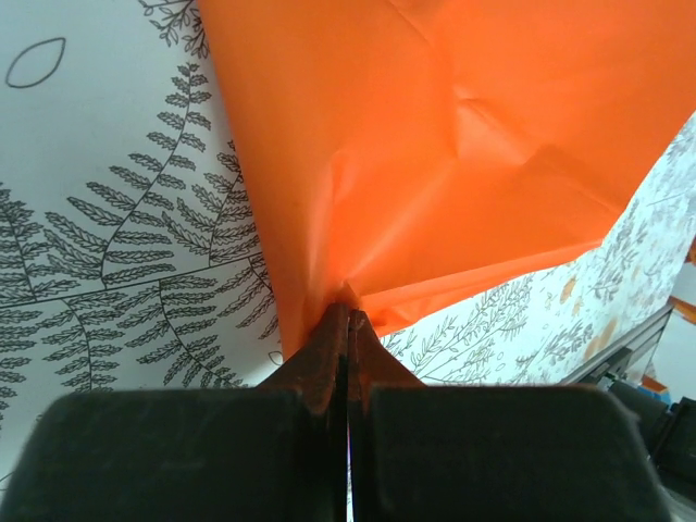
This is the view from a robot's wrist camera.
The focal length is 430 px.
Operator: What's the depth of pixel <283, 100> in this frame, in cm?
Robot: About 11.0 cm from the camera.
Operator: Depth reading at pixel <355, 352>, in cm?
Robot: 10.2 cm from the camera.
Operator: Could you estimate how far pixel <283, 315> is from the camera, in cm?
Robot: Estimated at 13.3 cm.
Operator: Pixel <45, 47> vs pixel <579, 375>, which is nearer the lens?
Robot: The nearer one is pixel <45, 47>.
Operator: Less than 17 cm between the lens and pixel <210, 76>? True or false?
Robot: True
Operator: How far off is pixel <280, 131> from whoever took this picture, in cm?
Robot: 11.2 cm or so.
